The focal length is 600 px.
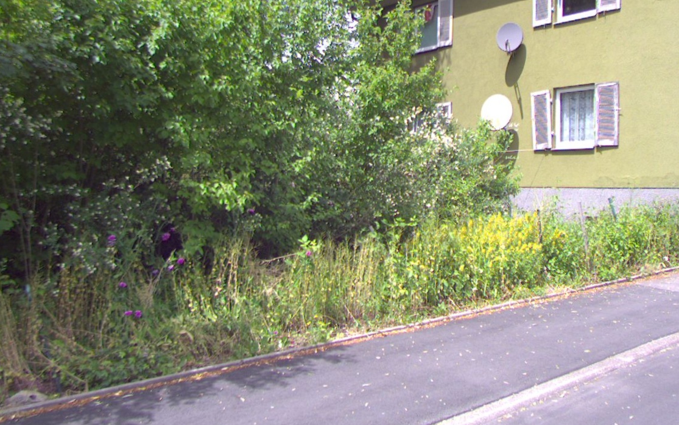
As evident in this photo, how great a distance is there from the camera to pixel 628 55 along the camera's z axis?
40.4 feet

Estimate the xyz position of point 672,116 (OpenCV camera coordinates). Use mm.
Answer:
(6469, -1799, 11711)

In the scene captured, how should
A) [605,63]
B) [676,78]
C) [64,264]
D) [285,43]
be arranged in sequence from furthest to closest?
[605,63] → [676,78] → [285,43] → [64,264]

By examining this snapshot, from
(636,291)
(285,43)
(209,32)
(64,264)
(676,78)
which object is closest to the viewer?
(64,264)

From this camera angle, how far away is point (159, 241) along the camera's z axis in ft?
23.0

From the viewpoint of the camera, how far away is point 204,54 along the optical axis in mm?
5785

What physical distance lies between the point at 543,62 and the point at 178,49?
10.4 m

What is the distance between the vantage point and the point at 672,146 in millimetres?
11683

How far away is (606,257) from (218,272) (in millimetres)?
6263

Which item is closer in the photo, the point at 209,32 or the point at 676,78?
the point at 209,32

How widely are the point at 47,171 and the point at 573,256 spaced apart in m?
6.91

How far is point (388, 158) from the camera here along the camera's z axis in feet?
26.3

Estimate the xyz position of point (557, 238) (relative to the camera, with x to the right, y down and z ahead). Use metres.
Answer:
(3.18, 0.36, 8.87)

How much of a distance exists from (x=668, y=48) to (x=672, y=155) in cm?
202

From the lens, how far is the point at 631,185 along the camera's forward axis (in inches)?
486

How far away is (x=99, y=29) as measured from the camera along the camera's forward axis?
5312 mm

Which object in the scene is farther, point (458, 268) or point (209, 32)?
point (458, 268)

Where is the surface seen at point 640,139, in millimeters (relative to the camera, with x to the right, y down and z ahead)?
(6066, -1408, 12162)

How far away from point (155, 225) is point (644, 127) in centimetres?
1007

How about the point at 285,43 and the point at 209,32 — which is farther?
the point at 285,43

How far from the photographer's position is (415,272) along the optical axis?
6.60 meters

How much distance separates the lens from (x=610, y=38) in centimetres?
1259

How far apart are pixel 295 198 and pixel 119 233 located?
7.96ft
